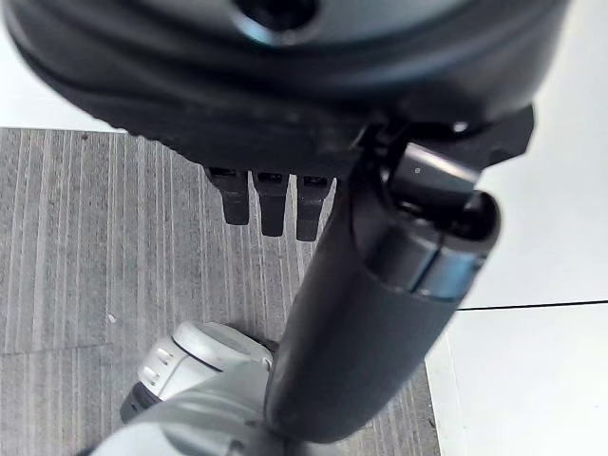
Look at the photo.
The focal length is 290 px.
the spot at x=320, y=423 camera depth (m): 0.075
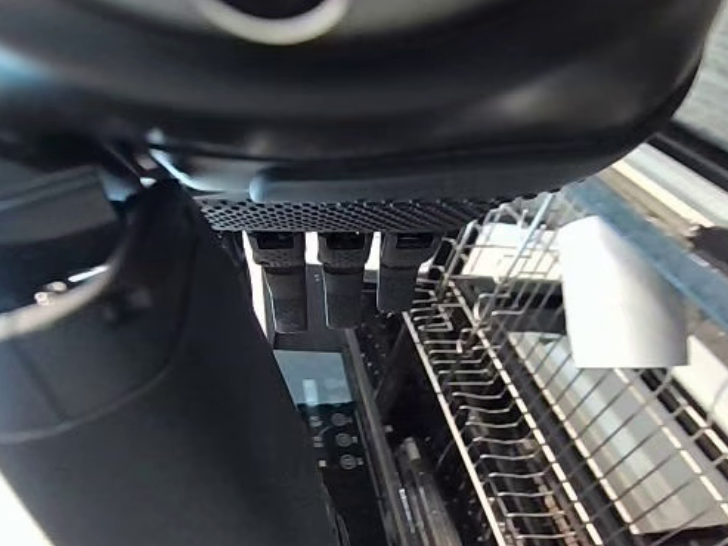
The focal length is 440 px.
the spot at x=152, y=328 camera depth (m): 0.050
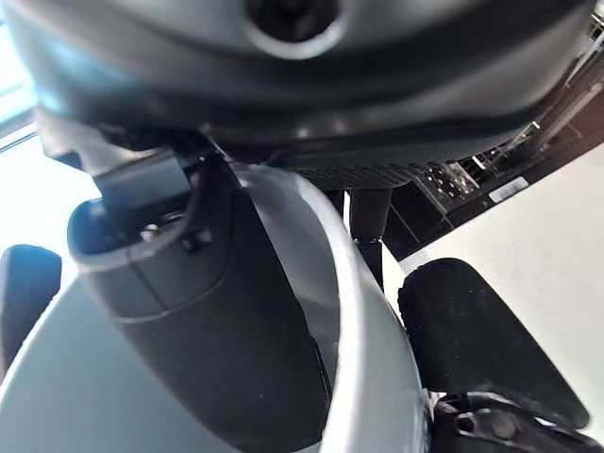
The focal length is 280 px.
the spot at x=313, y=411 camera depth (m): 0.078
